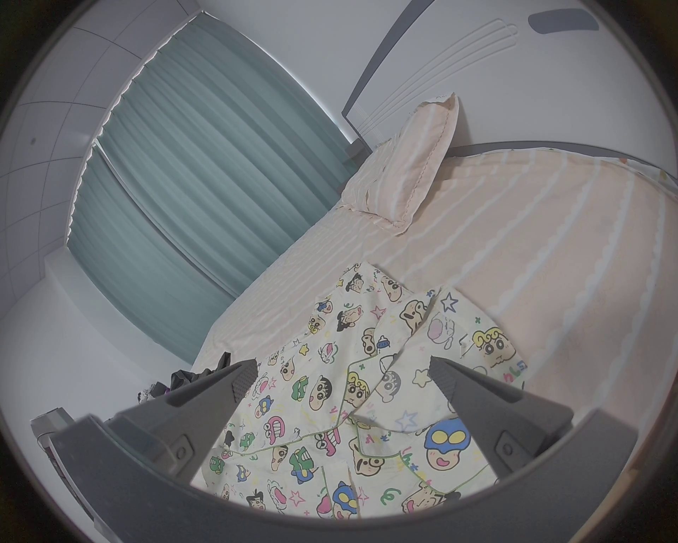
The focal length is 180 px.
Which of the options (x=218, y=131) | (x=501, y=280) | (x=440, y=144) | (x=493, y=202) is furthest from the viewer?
(x=218, y=131)

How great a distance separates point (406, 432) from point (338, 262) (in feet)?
1.468

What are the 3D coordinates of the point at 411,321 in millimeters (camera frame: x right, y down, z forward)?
(97, 66, 228)

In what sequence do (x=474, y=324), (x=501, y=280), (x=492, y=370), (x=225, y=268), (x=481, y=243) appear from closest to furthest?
(x=492, y=370) → (x=474, y=324) → (x=501, y=280) → (x=481, y=243) → (x=225, y=268)

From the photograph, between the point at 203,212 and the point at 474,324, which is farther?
the point at 203,212

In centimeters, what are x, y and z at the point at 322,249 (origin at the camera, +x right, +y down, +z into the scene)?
(-6.1, -8.8, 72.1)

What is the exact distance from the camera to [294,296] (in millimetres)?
595

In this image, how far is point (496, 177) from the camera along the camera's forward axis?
299mm

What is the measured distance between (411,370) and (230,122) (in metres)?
1.843

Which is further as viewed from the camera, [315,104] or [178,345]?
[178,345]

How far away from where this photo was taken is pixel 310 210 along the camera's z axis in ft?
4.968

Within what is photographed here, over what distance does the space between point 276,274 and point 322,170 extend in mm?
976

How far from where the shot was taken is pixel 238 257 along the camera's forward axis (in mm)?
1553

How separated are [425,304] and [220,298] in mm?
1965

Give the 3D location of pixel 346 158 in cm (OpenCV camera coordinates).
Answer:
(6.7, -96.6, 141.1)

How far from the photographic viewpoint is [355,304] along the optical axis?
0.339 meters

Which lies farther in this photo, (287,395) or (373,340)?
(287,395)

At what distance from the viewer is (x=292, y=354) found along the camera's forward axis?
1.219ft

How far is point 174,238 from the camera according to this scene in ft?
4.414

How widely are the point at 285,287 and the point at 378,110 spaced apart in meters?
0.910

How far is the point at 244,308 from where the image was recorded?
0.996 meters

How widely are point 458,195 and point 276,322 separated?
2.025 feet

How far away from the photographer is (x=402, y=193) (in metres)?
0.436
